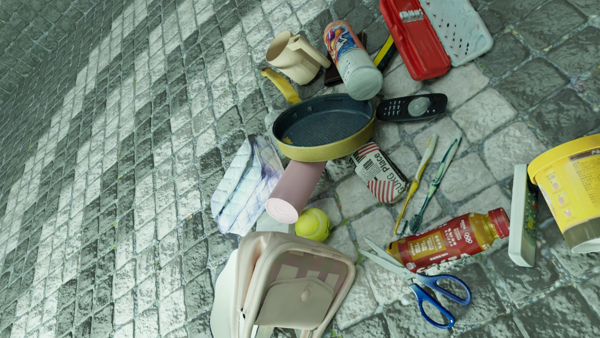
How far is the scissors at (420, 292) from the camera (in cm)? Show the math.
Edges: (366, 237), (467, 304)
True size parallel to the image plane ≈ 17.5 cm
Apparent size = √((467 − 366)² + (304 − 237)²) = 121 px
Focal length ≈ 430 px
Distance = focal length × true size / apparent size = 430 × 17.5 / 121 = 62.2 cm
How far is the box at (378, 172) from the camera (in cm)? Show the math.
Edges: (358, 149), (401, 198)
True size parallel to the image plane ≈ 11.8 cm
Apparent size = √((401 − 358)² + (198 − 149)²) = 65 px
Distance = focal length × true size / apparent size = 430 × 11.8 / 65 = 78.1 cm
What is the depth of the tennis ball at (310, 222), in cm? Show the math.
Edges: (294, 224), (331, 224)
True size parallel to the image plane ≈ 6.6 cm
Apparent size = 331 − 294 = 37 px
Distance = focal length × true size / apparent size = 430 × 6.6 / 37 = 76.7 cm
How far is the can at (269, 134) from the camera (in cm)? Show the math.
Edges: (276, 110), (284, 168)
True size parallel to the image plane ≈ 12.8 cm
Apparent size = √((284 − 276)² + (168 − 110)²) = 59 px
Distance = focal length × true size / apparent size = 430 × 12.8 / 59 = 93.3 cm
